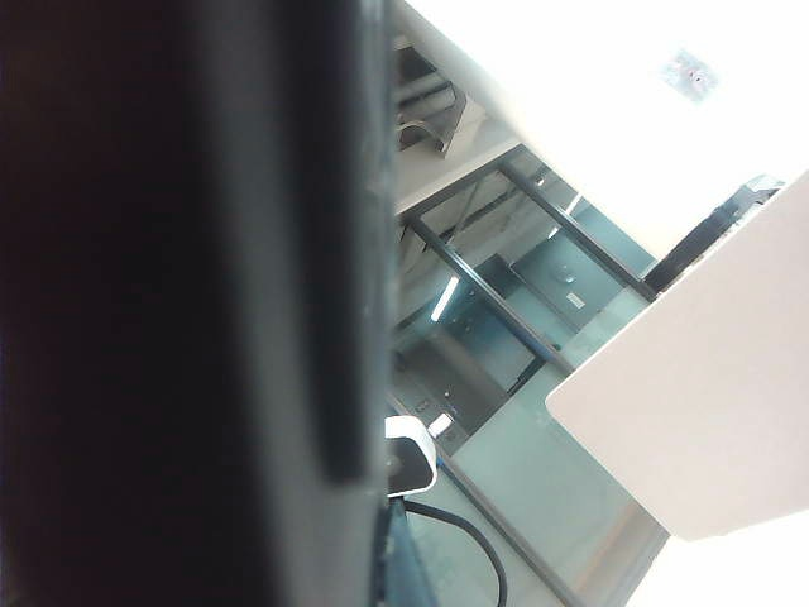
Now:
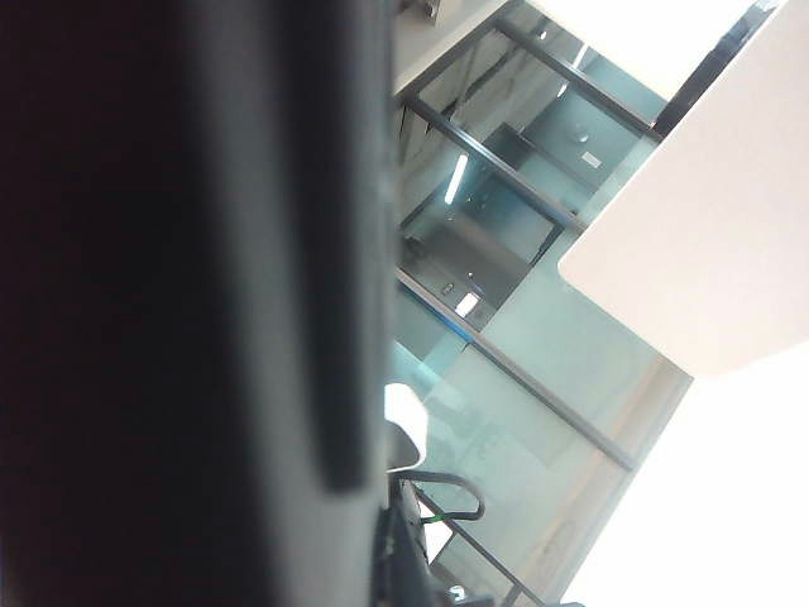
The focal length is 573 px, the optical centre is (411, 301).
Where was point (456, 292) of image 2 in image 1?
[431, 411]
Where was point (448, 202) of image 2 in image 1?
[434, 320]
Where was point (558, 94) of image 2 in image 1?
[549, 235]
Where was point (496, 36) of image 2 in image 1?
[498, 176]
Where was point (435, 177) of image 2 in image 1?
[425, 294]
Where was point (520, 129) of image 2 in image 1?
[510, 262]
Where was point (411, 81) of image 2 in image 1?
[415, 204]
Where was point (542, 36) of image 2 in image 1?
[540, 182]
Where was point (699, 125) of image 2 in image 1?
[696, 286]
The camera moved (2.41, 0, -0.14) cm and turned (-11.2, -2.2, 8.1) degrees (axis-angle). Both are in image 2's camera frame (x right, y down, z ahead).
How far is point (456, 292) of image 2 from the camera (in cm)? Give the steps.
Match in image 1: (431, 411)
Lens distortion: small
With the camera's turn undone = (431, 411) rotated by (11.2, 2.2, -8.1) degrees = (460, 293)
Parallax in x = 460 − 456 = 4 px, too small to triangulate
Depth ≈ 383.4 cm
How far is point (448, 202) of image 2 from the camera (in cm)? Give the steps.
Match in image 1: (434, 320)
Lens distortion: small
With the camera's turn undone = (434, 320) rotated by (11.2, 2.2, -8.1) degrees = (451, 202)
Parallax in x = 451 − 448 = 3 px, too small to triangulate
Depth ≈ 405.8 cm
